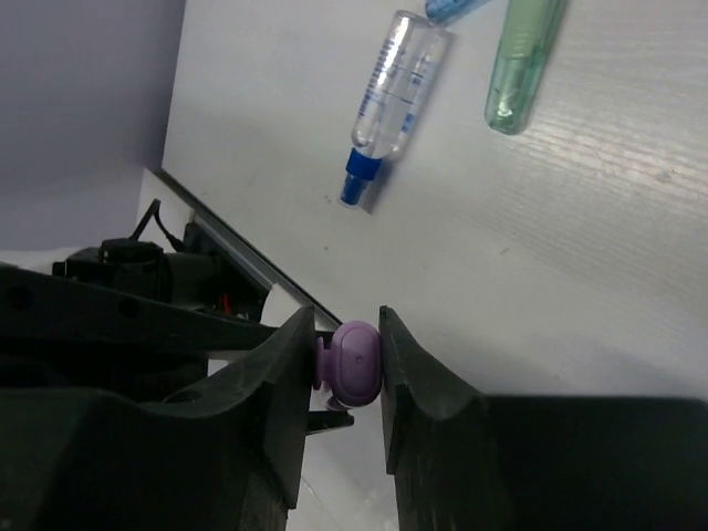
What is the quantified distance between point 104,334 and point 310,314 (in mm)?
71

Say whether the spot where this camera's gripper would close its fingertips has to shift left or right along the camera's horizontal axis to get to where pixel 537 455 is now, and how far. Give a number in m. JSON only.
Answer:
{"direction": "right", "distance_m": 0.018}

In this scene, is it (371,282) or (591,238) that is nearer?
(591,238)

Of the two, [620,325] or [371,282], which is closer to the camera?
[620,325]

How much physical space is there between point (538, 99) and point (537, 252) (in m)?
0.08

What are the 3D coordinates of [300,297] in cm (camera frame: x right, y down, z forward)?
(-5.6, 3.1, 38.8)

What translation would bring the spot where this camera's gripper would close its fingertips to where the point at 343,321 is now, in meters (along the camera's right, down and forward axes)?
(-0.010, 0.028, 0.197)

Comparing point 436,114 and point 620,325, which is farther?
point 436,114

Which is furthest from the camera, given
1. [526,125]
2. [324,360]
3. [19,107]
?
[19,107]

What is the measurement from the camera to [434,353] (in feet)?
0.92

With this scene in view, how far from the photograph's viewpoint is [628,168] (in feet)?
0.65

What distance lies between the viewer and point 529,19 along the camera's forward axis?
0.22 m

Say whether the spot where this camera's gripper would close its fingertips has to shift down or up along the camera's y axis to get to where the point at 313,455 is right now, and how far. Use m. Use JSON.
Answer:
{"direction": "down", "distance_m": 0.147}

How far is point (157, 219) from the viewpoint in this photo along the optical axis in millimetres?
542

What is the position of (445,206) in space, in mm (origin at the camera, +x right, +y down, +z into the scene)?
(51, -35, 274)

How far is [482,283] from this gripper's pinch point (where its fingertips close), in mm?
131

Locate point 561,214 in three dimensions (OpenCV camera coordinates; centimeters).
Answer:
(10.1, -2.5, 22.2)

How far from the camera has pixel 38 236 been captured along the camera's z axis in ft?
2.01

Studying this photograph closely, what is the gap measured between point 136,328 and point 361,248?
0.652ft

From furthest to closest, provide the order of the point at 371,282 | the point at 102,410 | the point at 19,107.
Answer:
the point at 19,107, the point at 371,282, the point at 102,410

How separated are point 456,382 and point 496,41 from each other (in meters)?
0.23

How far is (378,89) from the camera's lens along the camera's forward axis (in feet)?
0.92

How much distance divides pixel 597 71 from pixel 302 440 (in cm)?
21.2

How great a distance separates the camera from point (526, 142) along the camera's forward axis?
0.23 metres

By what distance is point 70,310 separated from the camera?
0.14 m

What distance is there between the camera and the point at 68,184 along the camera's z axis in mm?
609

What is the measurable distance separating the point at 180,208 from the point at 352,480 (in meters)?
0.41
